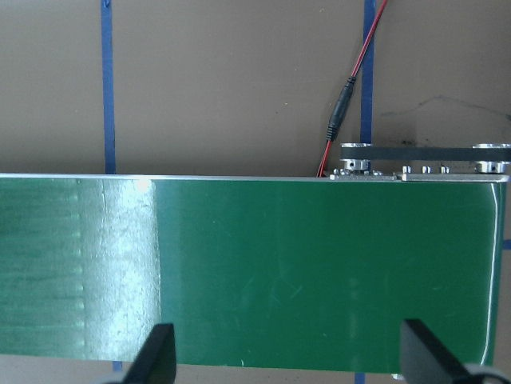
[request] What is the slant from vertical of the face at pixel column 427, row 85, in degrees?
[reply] 90°.
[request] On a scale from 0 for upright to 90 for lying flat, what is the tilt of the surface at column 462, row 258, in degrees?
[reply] 89°.
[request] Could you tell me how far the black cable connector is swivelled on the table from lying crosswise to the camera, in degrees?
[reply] 70°.
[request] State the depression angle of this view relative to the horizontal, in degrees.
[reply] 83°.
